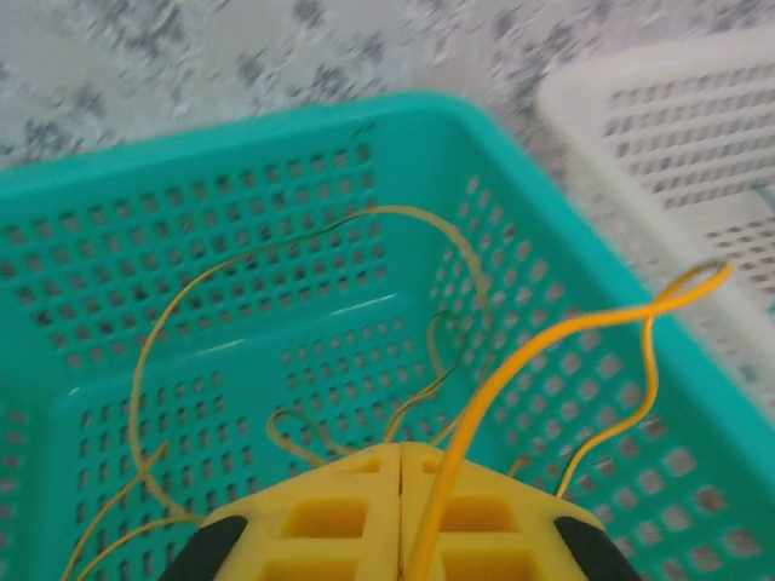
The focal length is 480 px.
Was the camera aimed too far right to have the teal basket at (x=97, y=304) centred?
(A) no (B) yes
B
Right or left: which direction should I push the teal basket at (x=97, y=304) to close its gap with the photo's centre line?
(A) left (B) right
B
